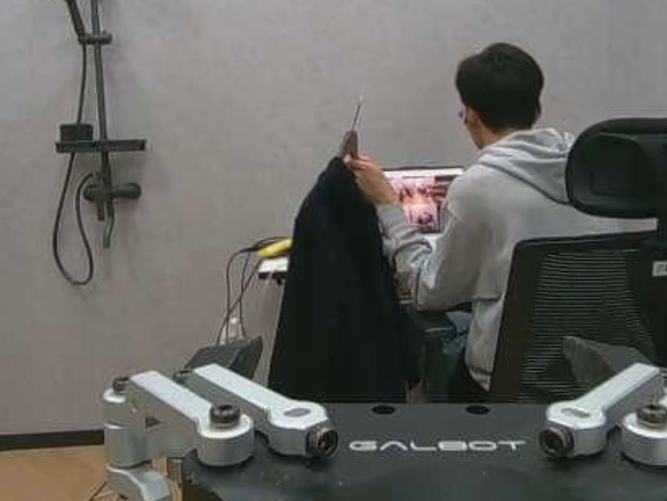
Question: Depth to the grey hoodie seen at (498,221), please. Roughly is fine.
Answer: Its depth is about 47 inches.

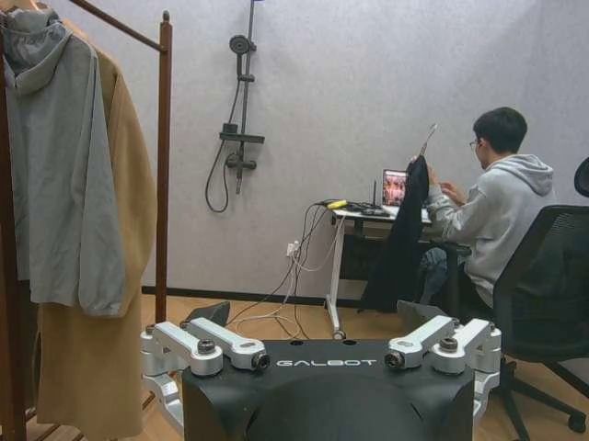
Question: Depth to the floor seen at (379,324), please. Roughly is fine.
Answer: Its depth is about 92 inches.

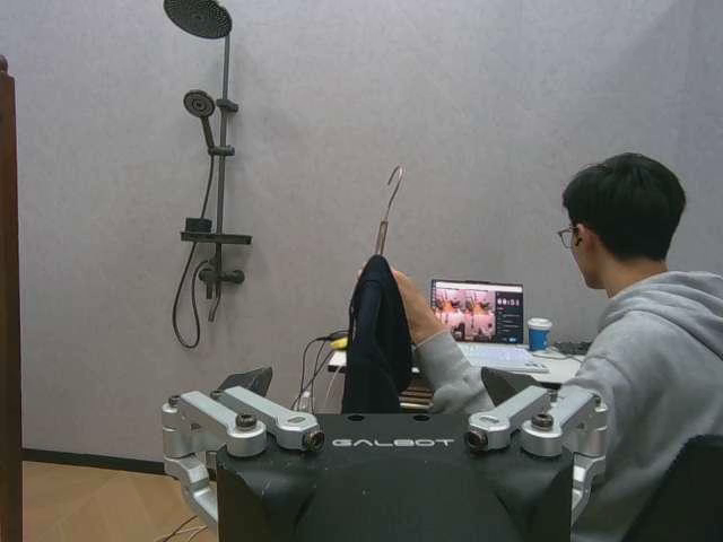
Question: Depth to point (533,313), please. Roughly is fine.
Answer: Its depth is about 70 inches.

